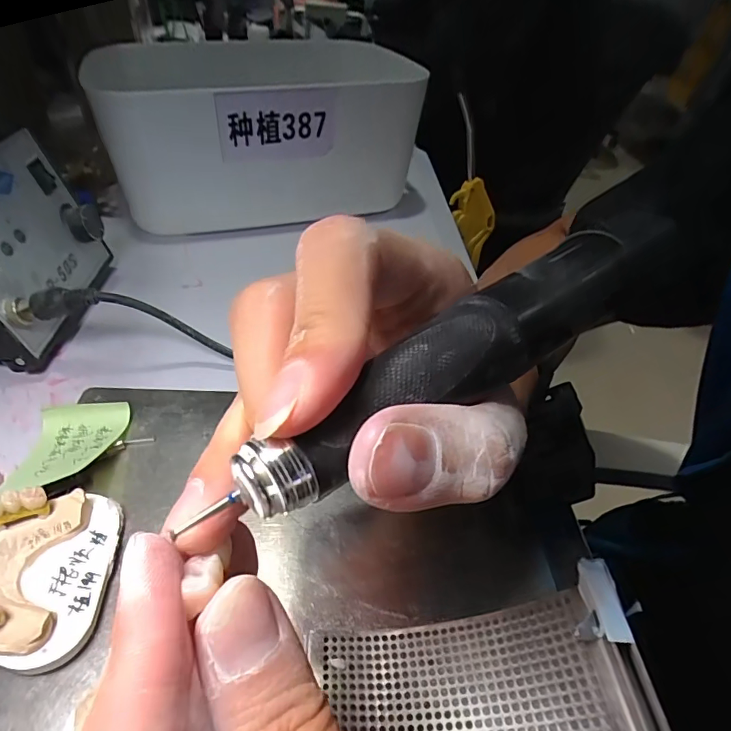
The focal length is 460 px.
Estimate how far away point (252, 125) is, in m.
0.424
